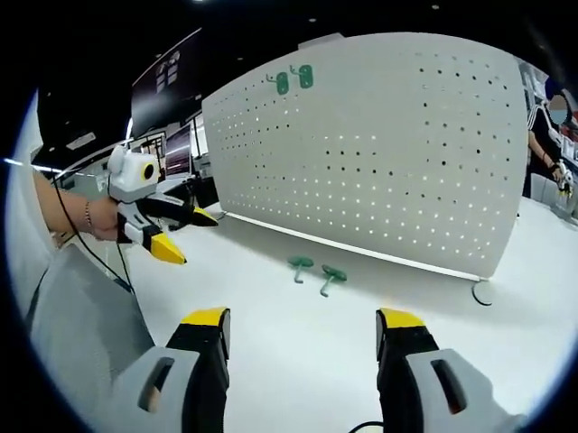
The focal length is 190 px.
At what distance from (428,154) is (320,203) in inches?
8.17

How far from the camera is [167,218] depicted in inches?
10.21

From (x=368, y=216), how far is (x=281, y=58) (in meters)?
0.327

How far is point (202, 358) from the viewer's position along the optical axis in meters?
0.053

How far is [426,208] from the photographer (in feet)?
0.774

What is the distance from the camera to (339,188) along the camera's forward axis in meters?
0.313

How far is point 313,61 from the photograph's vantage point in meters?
0.228

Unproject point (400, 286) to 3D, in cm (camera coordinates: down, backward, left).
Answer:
(9.8, -25.1, -15.3)

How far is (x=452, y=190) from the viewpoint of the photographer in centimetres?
20.0

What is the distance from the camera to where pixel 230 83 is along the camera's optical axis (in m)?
0.342

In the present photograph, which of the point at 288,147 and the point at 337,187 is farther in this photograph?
the point at 288,147

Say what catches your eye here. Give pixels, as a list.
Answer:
- dark wall panel (167,81)

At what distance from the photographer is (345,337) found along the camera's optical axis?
0.193 metres

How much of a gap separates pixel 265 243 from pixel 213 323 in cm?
33.1

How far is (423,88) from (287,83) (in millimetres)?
223

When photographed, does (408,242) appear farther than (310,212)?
No

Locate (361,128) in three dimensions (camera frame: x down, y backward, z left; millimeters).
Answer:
(-136, -245, -90)

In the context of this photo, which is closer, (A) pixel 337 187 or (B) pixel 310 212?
(A) pixel 337 187
